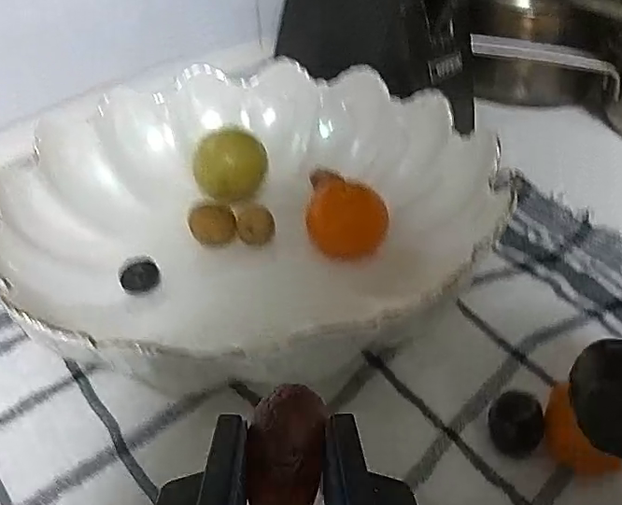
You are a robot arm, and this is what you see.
sensor-to-point (550, 122) distance (inches): 19.2
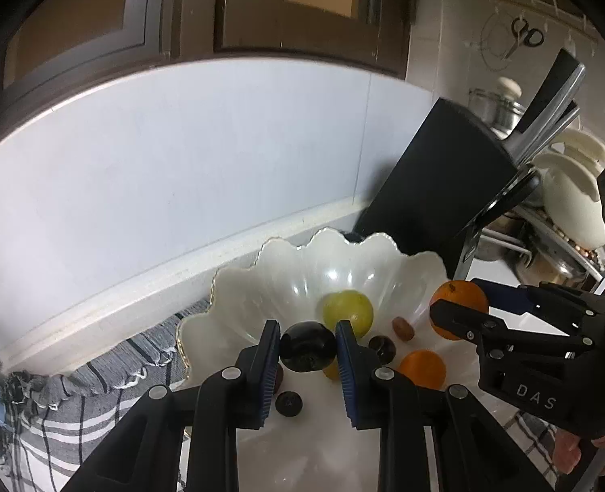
sensor-to-point (286, 446) distance (inches): 5.7
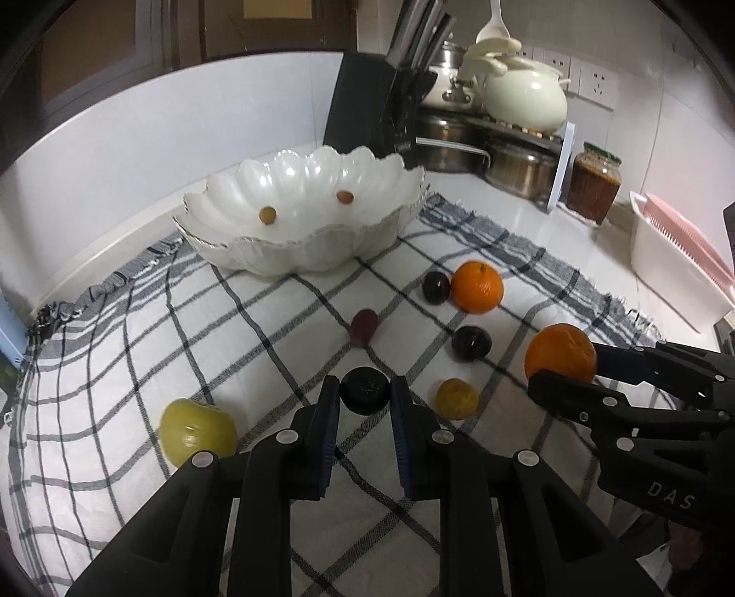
sensor-to-point (567, 423) distance (inches): 6.0
